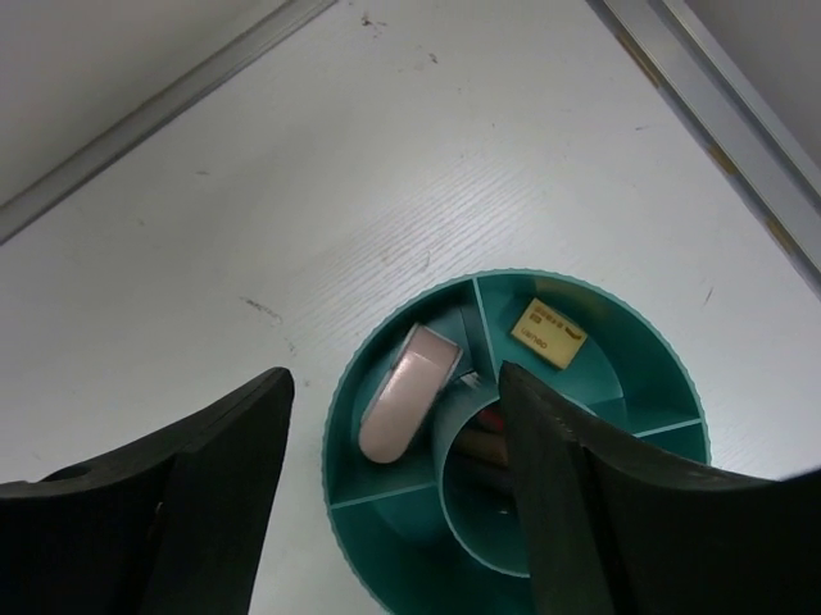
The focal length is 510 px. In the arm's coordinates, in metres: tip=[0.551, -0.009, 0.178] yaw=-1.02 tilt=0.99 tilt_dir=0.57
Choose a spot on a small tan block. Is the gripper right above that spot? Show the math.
Small tan block: pixel (543, 329)
Spot straight below the gripper: (405, 373)
Offset right in the image ≈ 0.065 m
Offset up in the image ≈ 0.020 m
Image right, in the arm's axes = (cos(yaw), sin(yaw)) = (cos(-1.02), sin(-1.02)) = (0.523, -0.852)
Image up, in the arm's axes = (-sin(yaw), cos(yaw)) = (0.852, 0.523)
Move = offset right × image right + offset up × image up = 0.065 × (0.523, -0.852) + 0.020 × (0.852, 0.523) = (0.051, -0.045) m
Target = tip + move = (0.551, -0.009) + (0.051, -0.045) = (0.602, -0.054) m
Length of the move = √(0.051² + (-0.045)²) = 0.068 m
Lined up (within 0.02 m)? 0.068 ≥ 0.02, so no
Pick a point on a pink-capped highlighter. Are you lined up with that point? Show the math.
Pink-capped highlighter: pixel (420, 372)
Spot straight below the gripper: (405, 373)
Offset right in the image ≈ 0.006 m
Offset up in the image ≈ 0.001 m
Image right, in the arm's axes = (cos(yaw), sin(yaw)) = (cos(-1.02), sin(-1.02)) = (0.523, -0.852)
Image up, in the arm's axes = (-sin(yaw), cos(yaw)) = (0.852, 0.523)
Move = offset right × image right + offset up × image up = 0.006 × (0.523, -0.852) + 0.001 × (0.852, 0.523) = (0.004, -0.005) m
Target = tip + move = (0.551, -0.009) + (0.004, -0.005) = (0.555, -0.014) m
Length of the move = √(0.004² + (-0.005)²) = 0.006 m
Lined up (within 0.02 m)? 0.006 < 0.02, so yes
